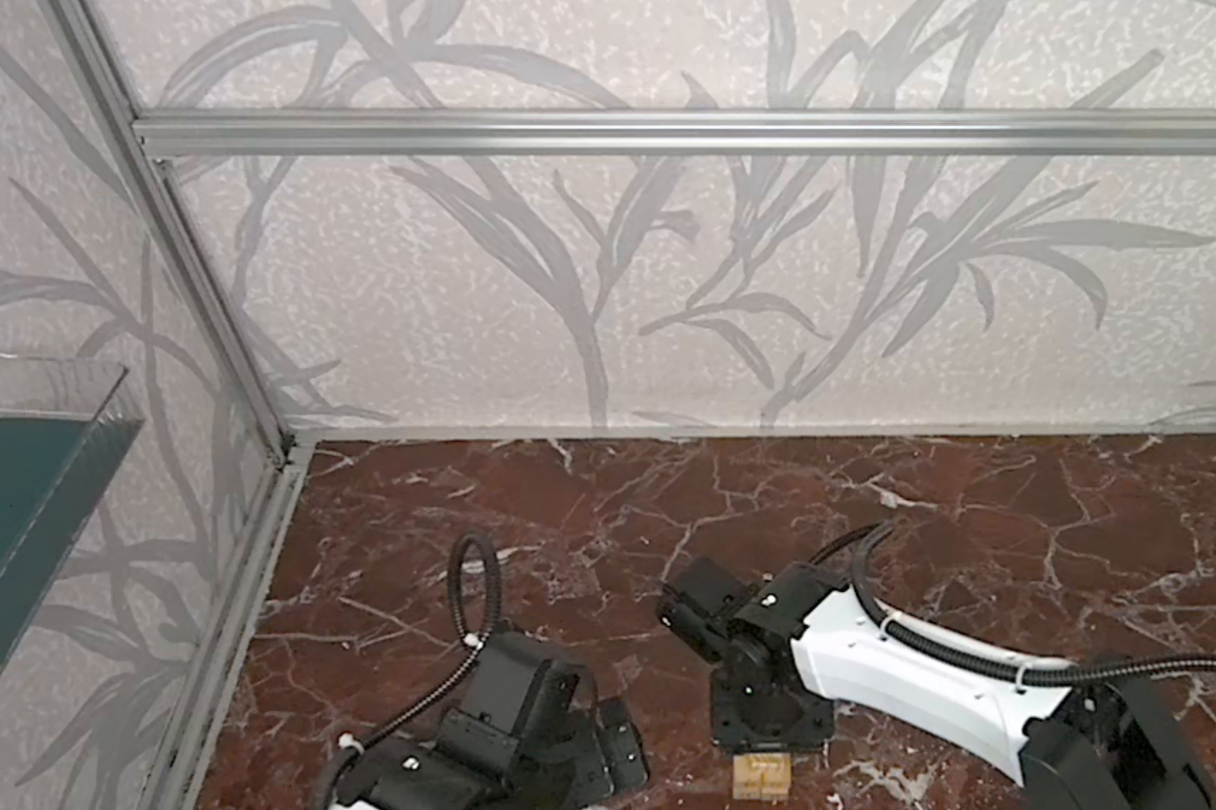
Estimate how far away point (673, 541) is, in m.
1.146
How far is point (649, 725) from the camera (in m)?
1.000
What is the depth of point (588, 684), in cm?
67.6
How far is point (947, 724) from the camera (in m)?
0.616
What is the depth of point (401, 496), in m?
1.189
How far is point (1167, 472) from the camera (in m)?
1.210
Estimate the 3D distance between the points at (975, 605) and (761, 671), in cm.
45.8
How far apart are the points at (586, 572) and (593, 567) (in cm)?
1.0
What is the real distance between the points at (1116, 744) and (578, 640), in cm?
58.6
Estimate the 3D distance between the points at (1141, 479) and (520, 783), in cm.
85.1
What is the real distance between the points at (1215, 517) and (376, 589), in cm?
92.4
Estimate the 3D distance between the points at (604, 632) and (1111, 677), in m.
0.611
